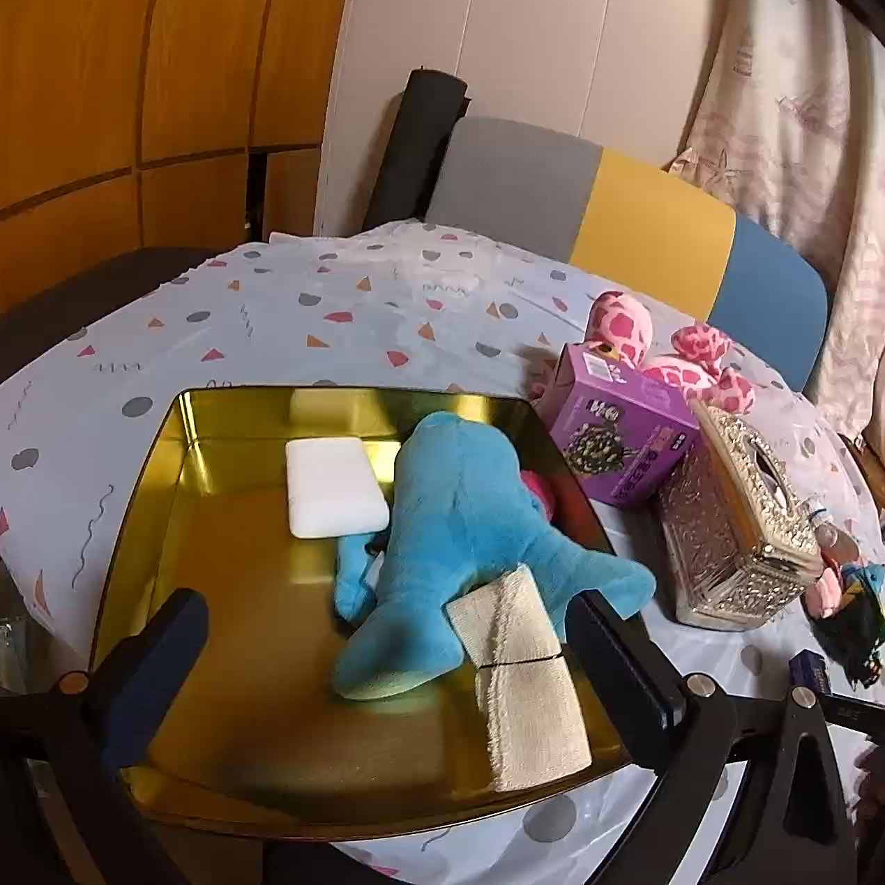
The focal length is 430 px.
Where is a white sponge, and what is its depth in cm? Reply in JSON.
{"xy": [329, 477], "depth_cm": 26.8}
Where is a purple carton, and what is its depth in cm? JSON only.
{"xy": [620, 427], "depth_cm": 28.0}
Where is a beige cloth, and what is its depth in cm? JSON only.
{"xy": [523, 681], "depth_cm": 16.9}
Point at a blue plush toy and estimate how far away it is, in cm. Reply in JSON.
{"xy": [465, 521], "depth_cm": 21.9}
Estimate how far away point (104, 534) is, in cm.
24.6
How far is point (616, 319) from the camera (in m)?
0.35
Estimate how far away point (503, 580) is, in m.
0.19
